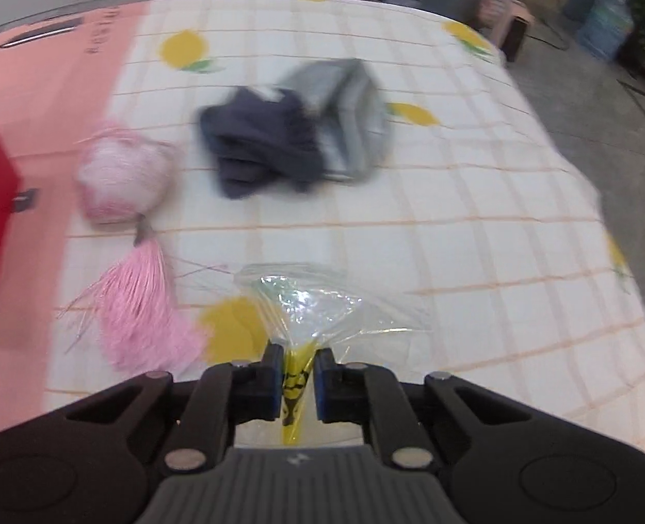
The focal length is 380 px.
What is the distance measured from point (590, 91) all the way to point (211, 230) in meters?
1.820

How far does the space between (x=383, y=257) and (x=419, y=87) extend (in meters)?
0.186

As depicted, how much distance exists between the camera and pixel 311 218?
0.765 feet

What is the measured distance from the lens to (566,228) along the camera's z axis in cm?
26.3

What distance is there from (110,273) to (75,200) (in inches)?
2.59

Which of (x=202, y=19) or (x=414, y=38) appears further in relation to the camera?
(x=414, y=38)

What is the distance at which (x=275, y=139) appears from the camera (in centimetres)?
21.1

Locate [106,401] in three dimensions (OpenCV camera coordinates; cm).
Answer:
(-4.8, 3.2, 7.3)

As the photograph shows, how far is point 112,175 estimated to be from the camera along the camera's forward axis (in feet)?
0.632

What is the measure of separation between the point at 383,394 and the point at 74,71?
0.375 meters

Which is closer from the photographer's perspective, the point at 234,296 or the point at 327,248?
the point at 234,296

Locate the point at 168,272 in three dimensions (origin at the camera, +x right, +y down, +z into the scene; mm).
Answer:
(-85, 6, 203)

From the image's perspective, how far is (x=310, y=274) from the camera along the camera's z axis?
215 millimetres

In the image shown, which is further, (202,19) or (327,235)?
(202,19)

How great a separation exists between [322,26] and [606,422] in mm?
430

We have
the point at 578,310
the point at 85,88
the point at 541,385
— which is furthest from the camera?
the point at 85,88

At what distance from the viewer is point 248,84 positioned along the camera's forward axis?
0.951ft

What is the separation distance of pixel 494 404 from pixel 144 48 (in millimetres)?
384

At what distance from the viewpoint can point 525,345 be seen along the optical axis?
21.3 cm

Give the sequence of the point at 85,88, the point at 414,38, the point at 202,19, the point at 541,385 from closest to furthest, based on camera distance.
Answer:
the point at 541,385, the point at 85,88, the point at 202,19, the point at 414,38

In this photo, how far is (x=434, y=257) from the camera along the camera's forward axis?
0.232 meters

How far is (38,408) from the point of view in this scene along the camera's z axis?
0.498 ft

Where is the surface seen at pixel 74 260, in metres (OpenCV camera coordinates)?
(-0.146, 0.000, 0.196)
